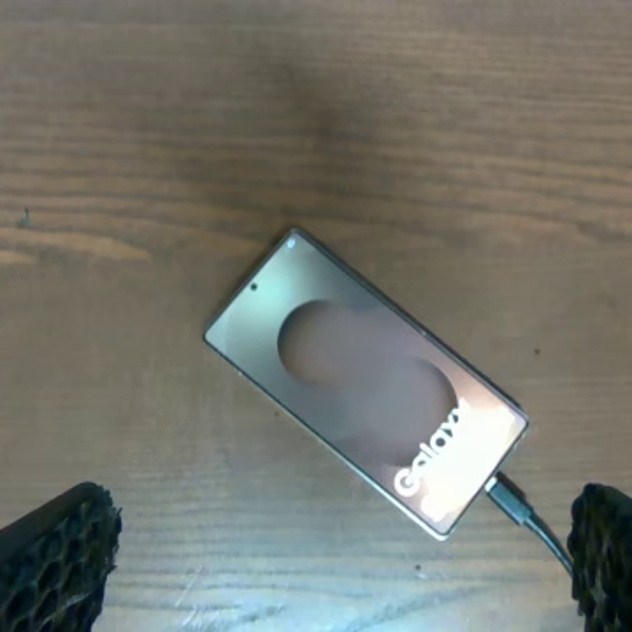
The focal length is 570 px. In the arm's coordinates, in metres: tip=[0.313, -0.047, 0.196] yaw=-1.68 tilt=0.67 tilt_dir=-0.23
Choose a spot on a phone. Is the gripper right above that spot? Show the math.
Phone: pixel (376, 387)
Going straight down, the gripper lands at: (307, 463)
Offset right in the picture ~ 0.034 m
Offset up in the picture ~ 0.039 m
Picture right, in the arm's axes = (cos(yaw), sin(yaw)) = (cos(-1.68), sin(-1.68)) = (-0.109, -0.994)
Picture up, in the arm's axes = (-sin(yaw), cos(yaw)) = (0.994, -0.109)
Move = offset right * picture right + offset up * picture up = 0.034 * (-0.109, -0.994) + 0.039 * (0.994, -0.109) = (0.035, -0.038) m
Goal = tip + move = (0.313, -0.047) + (0.035, -0.038) = (0.348, -0.085) m
Length of the move = sqrt(0.035**2 + (-0.038)**2) = 0.052 m
Lined up (within 0.02 m)? 0.052 >= 0.02, so no
